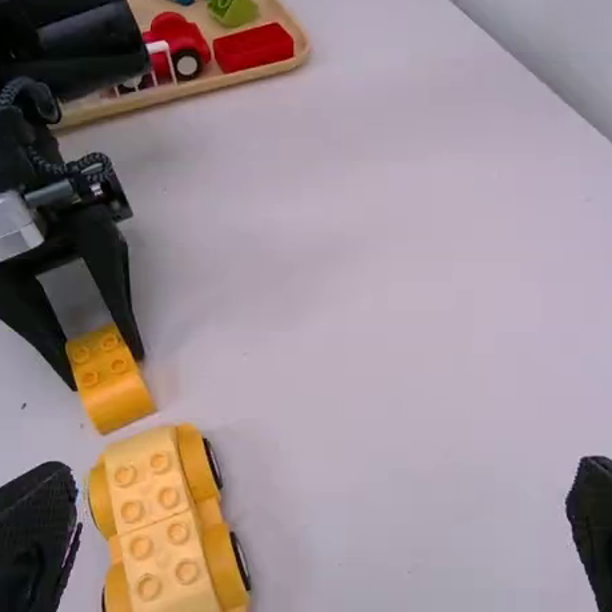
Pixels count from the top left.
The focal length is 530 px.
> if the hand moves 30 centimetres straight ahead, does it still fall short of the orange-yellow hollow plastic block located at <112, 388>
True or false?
false
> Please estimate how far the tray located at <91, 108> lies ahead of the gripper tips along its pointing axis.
It's 37.0 centimetres.
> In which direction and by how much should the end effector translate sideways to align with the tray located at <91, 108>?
About 18.8 centimetres left.
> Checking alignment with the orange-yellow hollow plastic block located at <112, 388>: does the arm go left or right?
My answer: left.
